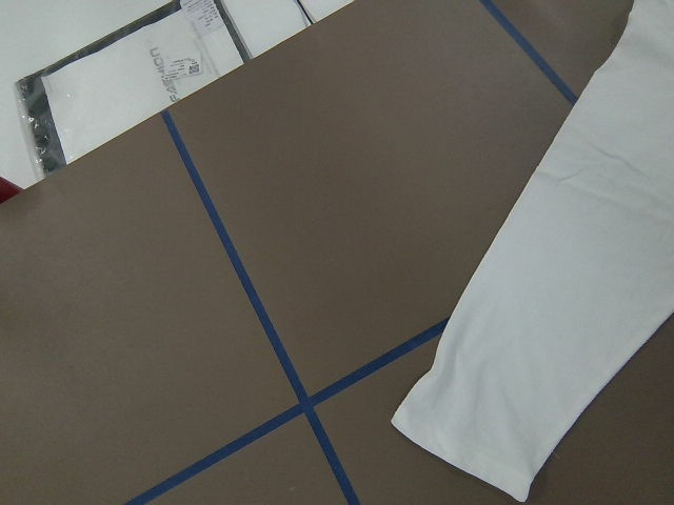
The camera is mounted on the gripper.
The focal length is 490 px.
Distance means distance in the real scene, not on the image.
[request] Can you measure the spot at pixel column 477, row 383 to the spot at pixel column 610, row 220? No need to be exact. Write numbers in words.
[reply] eight inches
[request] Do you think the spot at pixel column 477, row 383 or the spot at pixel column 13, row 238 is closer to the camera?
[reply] the spot at pixel column 477, row 383
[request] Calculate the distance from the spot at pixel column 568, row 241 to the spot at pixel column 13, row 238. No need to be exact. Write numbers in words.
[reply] twenty-five inches
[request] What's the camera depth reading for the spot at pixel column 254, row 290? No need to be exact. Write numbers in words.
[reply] twenty inches
